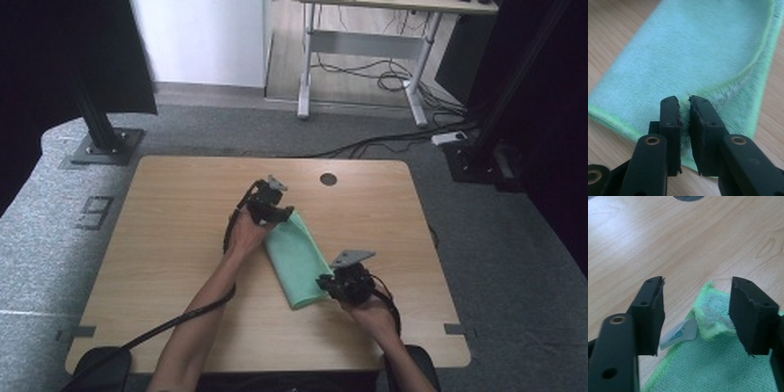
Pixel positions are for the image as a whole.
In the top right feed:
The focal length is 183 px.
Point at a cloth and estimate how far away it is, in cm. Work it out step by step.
Pixel: (691, 55)
Endpoints: (635, 34), (763, 96)
Size in the image = √((763 - 635)² + (96 - 34)²) = 142 px
Real size ≈ 13.2 cm
Depth = focal length · real size / size in the image = 183 · 13.2 / 142 = 17.0 cm
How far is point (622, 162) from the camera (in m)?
0.13
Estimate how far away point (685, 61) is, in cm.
16.9
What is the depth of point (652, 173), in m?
0.06
